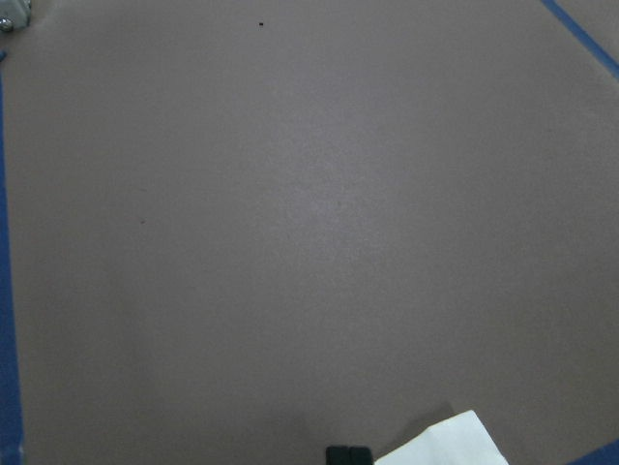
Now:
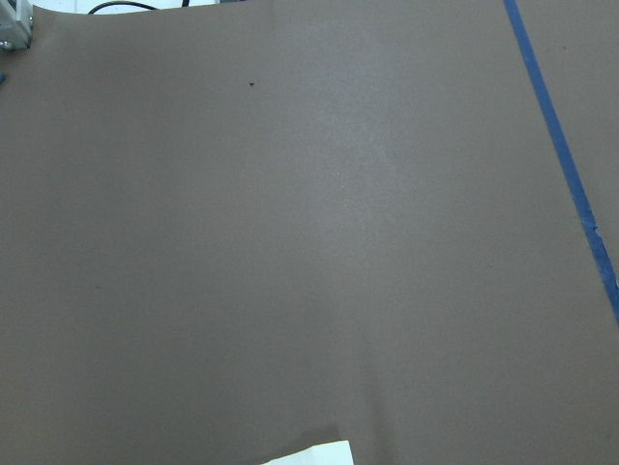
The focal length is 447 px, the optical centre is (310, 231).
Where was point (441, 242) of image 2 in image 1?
[495, 119]
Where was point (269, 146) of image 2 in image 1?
[294, 69]
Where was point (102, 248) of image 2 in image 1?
[138, 183]
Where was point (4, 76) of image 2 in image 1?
[5, 53]
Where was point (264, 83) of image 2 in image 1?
[274, 21]
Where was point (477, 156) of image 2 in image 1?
[501, 45]
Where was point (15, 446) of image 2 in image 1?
[71, 404]
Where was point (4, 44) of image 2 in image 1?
[2, 22]
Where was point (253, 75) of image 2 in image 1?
[263, 14]
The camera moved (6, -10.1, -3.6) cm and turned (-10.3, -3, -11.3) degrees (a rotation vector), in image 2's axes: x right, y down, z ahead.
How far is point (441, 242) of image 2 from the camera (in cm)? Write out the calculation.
Match in image 1: (495, 119)
Lens distortion: small
Without the rotation = (495, 119) rotated by (10.3, 3, 11.3) degrees = (563, 70)
Parallax in y = 70 − 242 = -172 px
Pixels from centre = 70 − 231 = -161 px
Depth = (focal length × move down − pixels from centre × move ahead) ÷ parallax = (447 × (-10.1) − (-161) × (-3.6)) ÷ (-172) = (-4514.7 − 579.6) ÷ (-172) = -5094.3 ÷ (-172) = 29.6 cm
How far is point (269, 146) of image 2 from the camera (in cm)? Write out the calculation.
Match in image 1: (294, 69)
Lens distortion: small
Without the rotation = (294, 69) rotated by (10.3, 3, 11.3) degrees = (360, -27)
Parallax in y = -27 − 146 = -173 px
Pixels from centre = -27 − 231 = -258 px
Depth = (focal length × move down − pixels from centre × move ahead) ÷ parallax = (447 × (-10.1) − (-258) × (-3.6)) ÷ (-173) = (-4514.7 − 928.8) ÷ (-173) = -5443.5 ÷ (-173) = 31.5 cm
